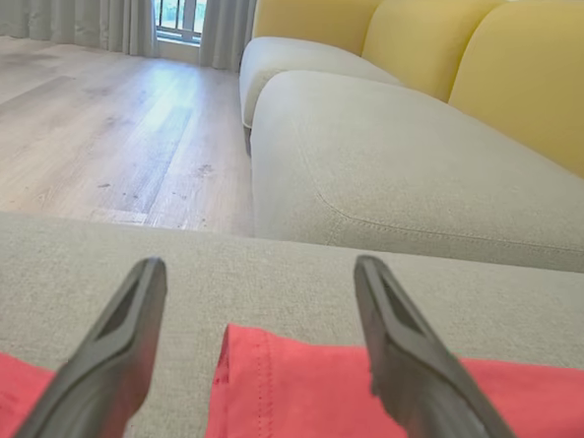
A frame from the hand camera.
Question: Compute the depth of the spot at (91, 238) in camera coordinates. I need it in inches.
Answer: 13.8 inches.

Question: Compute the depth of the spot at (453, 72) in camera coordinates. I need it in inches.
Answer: 66.0 inches.

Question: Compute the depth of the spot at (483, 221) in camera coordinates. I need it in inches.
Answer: 24.1 inches.

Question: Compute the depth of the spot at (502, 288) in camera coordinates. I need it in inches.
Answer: 15.1 inches.

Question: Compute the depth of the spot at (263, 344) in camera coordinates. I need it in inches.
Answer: 8.1 inches.

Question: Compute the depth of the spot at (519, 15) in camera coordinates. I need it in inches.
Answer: 52.7 inches.

